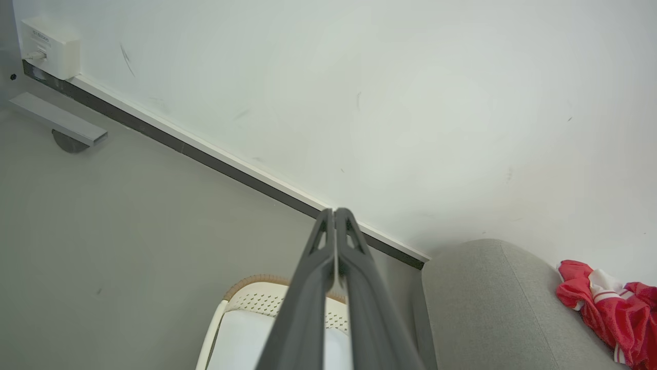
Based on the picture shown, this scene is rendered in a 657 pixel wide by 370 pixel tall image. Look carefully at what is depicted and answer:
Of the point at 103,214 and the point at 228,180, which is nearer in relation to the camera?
the point at 103,214

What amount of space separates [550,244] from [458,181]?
0.42 m

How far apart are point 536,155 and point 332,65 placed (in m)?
0.53

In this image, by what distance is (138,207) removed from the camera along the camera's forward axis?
0.53 metres

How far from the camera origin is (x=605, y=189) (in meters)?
0.63

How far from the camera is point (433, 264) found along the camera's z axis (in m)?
0.70

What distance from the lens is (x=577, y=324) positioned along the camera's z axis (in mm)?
464

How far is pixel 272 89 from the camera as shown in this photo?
55.2 centimetres

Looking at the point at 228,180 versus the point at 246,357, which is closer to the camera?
the point at 246,357

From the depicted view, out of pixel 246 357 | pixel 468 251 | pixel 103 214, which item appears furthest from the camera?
pixel 468 251

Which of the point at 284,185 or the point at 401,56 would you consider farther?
the point at 284,185

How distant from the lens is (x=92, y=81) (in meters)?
0.57

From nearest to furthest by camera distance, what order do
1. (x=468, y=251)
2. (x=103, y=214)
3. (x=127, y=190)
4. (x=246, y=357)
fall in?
(x=246, y=357) < (x=103, y=214) < (x=127, y=190) < (x=468, y=251)

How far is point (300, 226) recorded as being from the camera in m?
0.74

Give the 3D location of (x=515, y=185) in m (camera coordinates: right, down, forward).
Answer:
(0.490, -0.028, 0.647)

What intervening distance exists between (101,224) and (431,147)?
0.72 meters

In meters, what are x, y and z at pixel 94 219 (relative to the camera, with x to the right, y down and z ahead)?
(-0.456, 0.046, 0.470)

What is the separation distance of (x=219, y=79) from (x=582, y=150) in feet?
2.81

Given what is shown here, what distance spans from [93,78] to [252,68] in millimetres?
401

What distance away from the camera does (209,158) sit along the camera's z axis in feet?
2.23

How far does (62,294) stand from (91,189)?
0.715 ft

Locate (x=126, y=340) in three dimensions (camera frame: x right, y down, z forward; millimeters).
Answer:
(-327, 233, 387)

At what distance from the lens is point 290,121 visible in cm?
59.5
